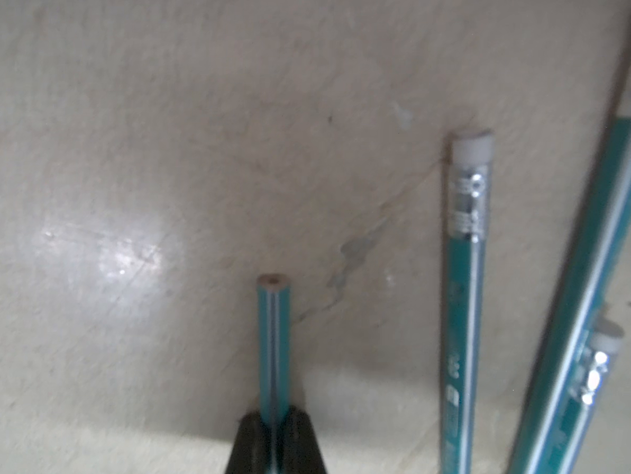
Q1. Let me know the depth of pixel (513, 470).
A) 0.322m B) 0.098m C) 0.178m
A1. B

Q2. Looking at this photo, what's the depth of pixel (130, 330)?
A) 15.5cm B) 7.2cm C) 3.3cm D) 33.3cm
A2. B

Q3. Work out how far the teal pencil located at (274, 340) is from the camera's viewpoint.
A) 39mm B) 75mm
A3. B

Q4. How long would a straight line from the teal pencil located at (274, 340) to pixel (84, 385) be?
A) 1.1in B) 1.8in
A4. B

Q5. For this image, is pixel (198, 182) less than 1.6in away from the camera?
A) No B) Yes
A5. A

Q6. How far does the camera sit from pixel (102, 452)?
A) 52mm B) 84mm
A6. B

